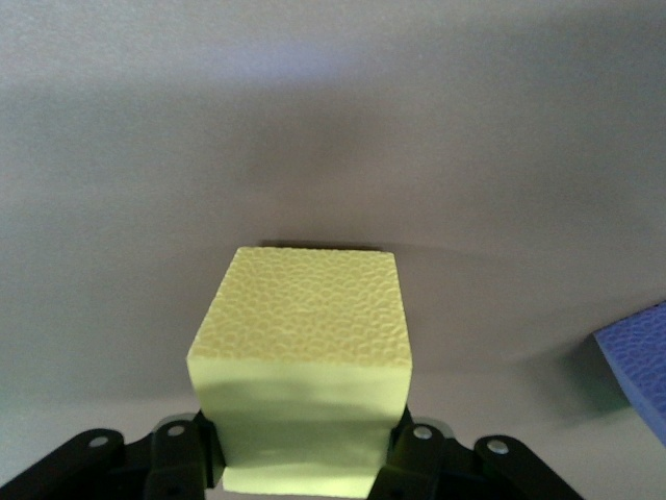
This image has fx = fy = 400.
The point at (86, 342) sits 0.186 meters from the camera.
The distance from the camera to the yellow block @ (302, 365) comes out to 0.106 meters.
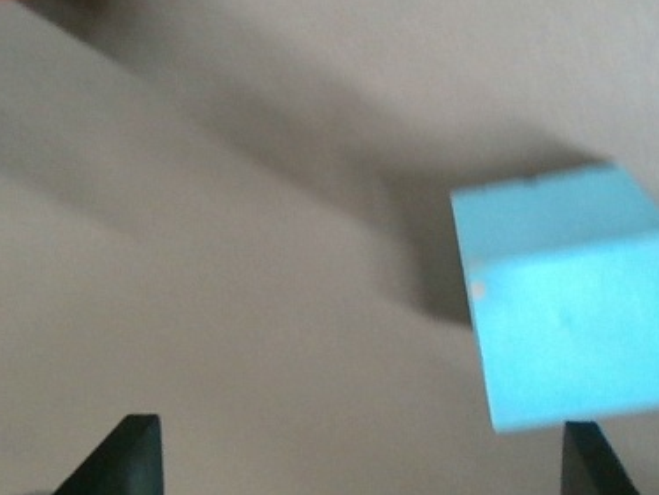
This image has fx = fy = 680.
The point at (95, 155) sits 0.250 meters from the camera.
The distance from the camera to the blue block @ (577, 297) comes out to 0.183 meters.
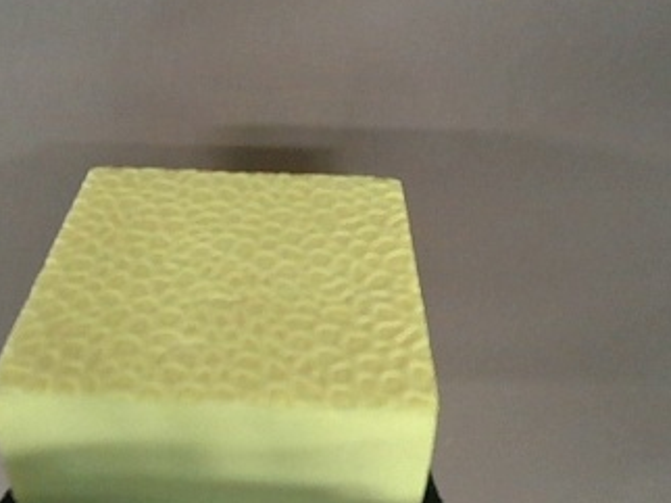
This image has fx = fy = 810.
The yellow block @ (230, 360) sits 0.113 meters from the camera.
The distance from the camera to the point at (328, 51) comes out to 0.168 meters.
